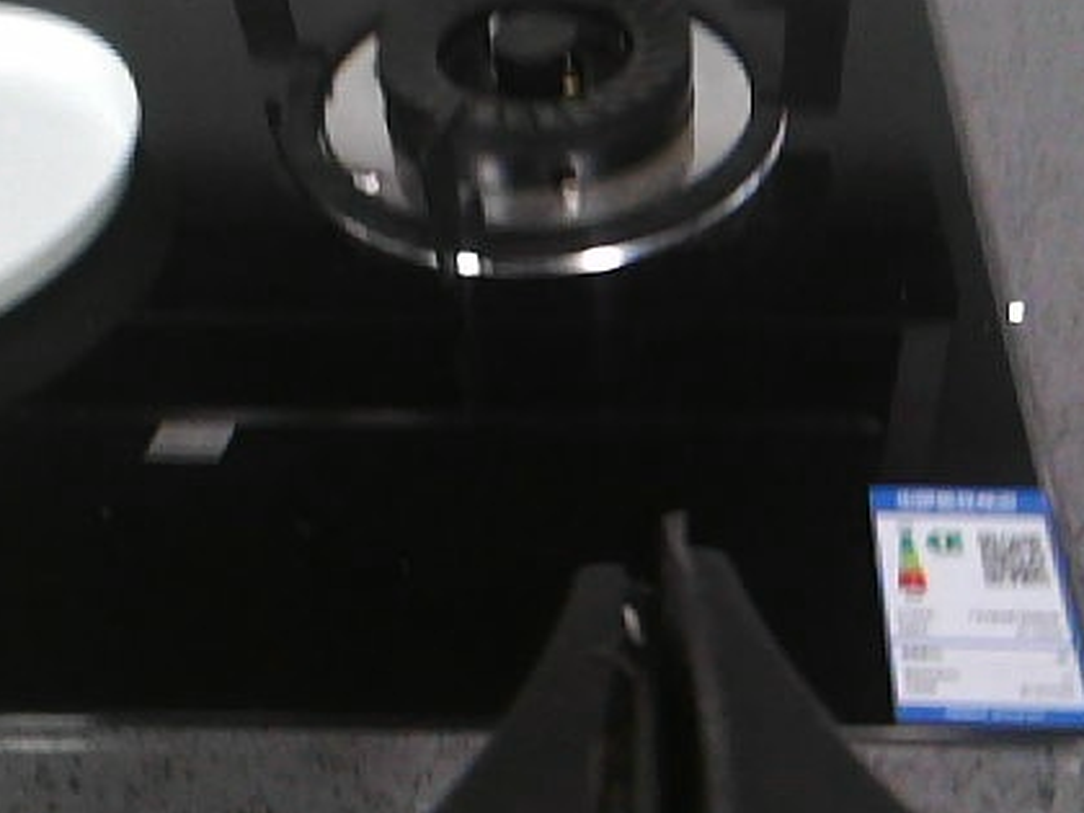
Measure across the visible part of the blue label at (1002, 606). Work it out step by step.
Real size ≈ 4.7 cm
Edges: (883, 619), (1071, 600)
Size in the image = sqrt((1071 - 883)^2 + (619 - 600)^2) = 189 px
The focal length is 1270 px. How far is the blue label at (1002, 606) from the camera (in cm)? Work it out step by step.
Depth = focal length * real size / size in the image = 1270 * 4.7 / 189 = 31.6 cm
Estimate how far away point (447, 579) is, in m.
0.33
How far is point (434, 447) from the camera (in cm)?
35.4
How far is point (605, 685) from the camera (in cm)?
8.9
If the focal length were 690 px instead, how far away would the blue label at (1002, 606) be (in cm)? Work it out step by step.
Depth = focal length * real size / size in the image = 690 * 4.7 / 189 = 17.2 cm
